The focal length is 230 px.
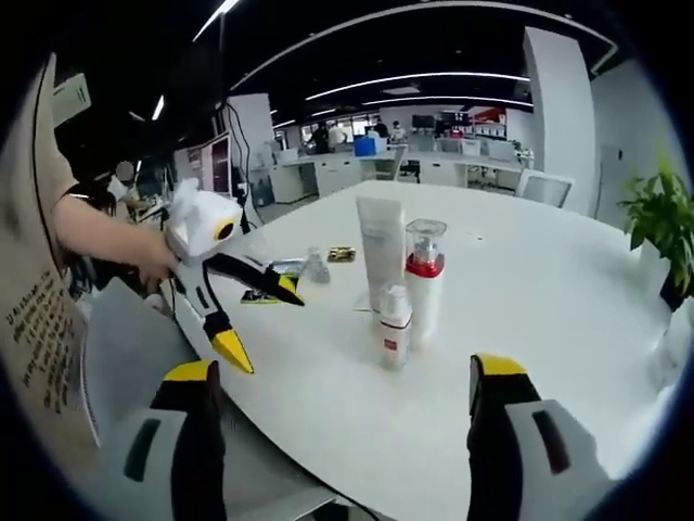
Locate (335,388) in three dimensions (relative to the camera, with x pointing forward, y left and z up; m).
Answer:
(0.250, 0.011, -0.157)

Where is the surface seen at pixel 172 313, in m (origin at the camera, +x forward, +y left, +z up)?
(0.414, 0.401, -0.124)

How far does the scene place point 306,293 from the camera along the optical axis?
428 millimetres

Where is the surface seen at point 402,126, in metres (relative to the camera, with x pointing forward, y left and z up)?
(4.673, -1.400, 3.202)

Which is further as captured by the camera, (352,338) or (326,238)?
(326,238)

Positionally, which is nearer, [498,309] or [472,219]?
[498,309]

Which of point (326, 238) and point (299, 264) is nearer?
point (299, 264)

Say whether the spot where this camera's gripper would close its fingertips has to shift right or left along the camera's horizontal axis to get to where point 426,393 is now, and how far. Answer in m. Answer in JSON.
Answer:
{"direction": "right", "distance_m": 0.085}

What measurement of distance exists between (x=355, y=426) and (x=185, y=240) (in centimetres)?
26.2

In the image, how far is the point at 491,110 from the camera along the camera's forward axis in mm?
3511

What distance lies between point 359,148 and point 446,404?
123.37 inches

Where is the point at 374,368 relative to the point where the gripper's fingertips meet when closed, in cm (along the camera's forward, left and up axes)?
(14.1, -2.8, -8.4)

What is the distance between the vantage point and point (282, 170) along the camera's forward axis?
141.64 inches

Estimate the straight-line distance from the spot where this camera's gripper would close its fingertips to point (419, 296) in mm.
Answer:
134

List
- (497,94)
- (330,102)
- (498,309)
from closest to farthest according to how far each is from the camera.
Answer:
(498,309) < (497,94) < (330,102)

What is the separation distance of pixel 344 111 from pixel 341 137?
1.238 metres

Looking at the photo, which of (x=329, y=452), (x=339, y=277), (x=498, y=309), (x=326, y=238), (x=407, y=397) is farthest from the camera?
(x=326, y=238)

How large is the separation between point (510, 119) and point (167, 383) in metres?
5.929

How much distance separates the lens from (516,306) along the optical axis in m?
0.306

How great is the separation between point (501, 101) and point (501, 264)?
5.551 metres

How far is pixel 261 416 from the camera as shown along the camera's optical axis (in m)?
0.216

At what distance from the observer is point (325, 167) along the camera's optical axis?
9.734ft

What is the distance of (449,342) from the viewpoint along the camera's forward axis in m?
0.282

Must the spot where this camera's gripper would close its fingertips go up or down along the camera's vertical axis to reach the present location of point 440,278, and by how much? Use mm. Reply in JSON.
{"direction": "up", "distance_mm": 36}

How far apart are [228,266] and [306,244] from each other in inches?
14.84

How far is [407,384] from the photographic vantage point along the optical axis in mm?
239

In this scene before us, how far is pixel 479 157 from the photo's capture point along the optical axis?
230.2cm
